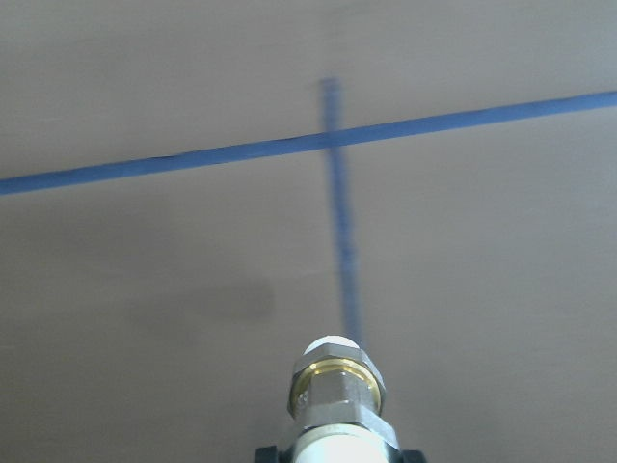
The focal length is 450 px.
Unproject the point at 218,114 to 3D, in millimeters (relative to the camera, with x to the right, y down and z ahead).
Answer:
(-56, -74, 277)

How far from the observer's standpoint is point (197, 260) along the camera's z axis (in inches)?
10.94

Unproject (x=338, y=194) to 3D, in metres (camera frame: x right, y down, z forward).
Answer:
(0.019, -0.025, 0.282)

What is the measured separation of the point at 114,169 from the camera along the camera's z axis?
274 millimetres

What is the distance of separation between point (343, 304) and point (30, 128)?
0.22 meters

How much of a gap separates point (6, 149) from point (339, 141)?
203mm

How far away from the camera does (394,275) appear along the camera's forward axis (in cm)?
28.6

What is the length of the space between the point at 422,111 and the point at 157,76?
0.17 m

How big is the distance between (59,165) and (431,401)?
276mm

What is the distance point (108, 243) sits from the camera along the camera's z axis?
0.28 meters

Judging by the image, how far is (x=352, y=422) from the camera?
0.15 m

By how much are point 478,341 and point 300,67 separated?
0.685 feet

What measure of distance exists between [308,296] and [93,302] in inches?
5.22

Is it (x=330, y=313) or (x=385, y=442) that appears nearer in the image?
(x=385, y=442)

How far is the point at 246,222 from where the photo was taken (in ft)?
0.92

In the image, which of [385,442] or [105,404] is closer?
[385,442]

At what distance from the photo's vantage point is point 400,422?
28.9cm

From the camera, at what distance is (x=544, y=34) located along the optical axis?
0.29 meters

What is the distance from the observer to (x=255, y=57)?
27.7 centimetres

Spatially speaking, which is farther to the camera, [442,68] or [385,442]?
[442,68]

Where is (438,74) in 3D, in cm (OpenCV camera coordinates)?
(8.2, -10.1, 28.4)
